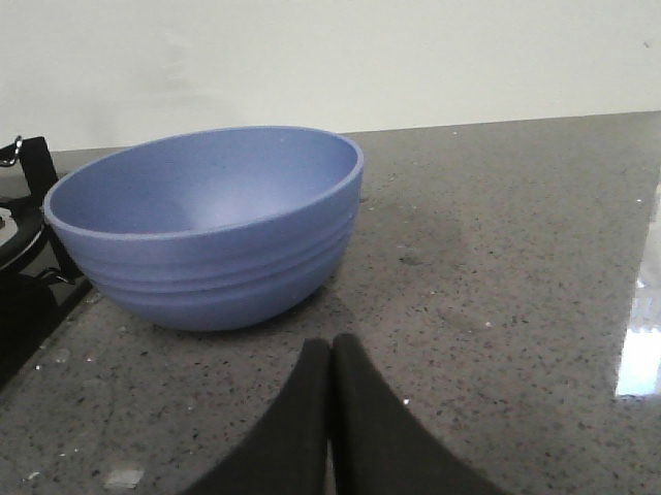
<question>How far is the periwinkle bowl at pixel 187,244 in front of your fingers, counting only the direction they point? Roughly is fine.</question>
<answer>The periwinkle bowl at pixel 187,244: 3in.</answer>
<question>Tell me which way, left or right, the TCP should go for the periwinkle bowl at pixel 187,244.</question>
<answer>Going by the photo, left.</answer>
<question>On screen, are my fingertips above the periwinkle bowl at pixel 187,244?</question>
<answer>No.</answer>
